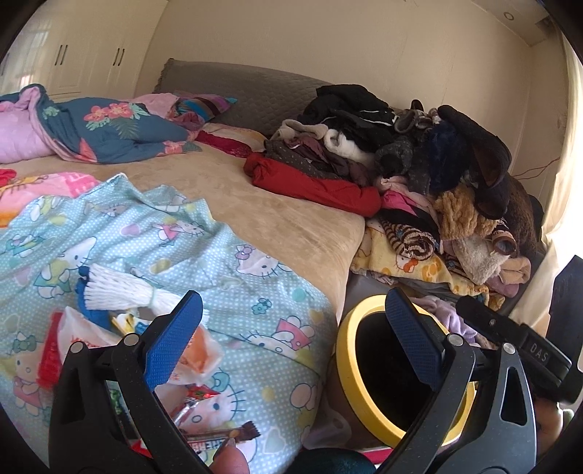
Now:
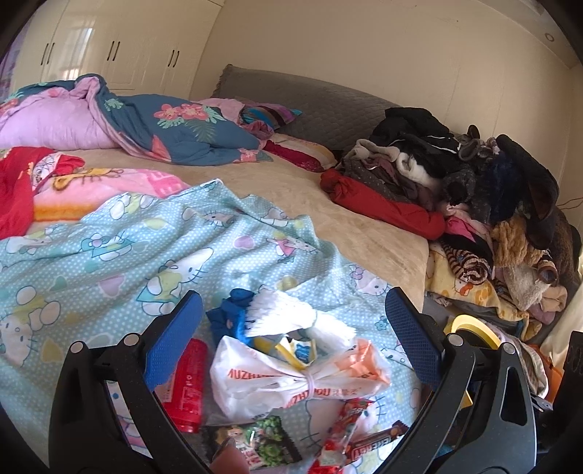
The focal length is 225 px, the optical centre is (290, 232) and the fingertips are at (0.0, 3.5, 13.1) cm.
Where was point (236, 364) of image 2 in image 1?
[75, 333]
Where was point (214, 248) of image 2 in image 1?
[97, 237]
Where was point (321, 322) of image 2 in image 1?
[159, 300]
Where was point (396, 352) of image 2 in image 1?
[272, 339]
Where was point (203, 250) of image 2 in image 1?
[87, 239]
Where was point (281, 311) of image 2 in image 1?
[104, 286]
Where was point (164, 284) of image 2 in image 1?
[53, 270]
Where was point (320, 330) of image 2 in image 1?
[159, 309]
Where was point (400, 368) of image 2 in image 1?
[276, 359]
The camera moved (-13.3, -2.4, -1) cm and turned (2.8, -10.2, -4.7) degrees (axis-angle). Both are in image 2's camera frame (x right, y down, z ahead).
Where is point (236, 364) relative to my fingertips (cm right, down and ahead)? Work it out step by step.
In image 1: (75, 333)
Lens distortion: too large to triangulate
Depth ≈ 15.2 cm
Right of the camera ≈ -4.3 cm
Down from the camera ≈ 10.5 cm
Offset = (right, down, depth) - fingertips = (-4.3, 10.5, 15.2) - (0.0, 3.5, 13.1) = (-4.3, 7.0, 2.1) cm
Is that point where the fingertips would close? no
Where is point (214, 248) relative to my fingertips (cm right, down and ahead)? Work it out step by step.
In image 1: (97, 237)
Lens distortion: too large to triangulate
Depth ≈ 30.0 cm
Right of the camera ≈ -10.7 cm
Down from the camera ≈ 2.3 cm
Offset = (right, down, depth) - fingertips = (-10.7, 2.3, 30.0) - (0.0, 3.5, 13.1) = (-10.7, -1.2, 16.9) cm
Is that point where the fingertips would close? no
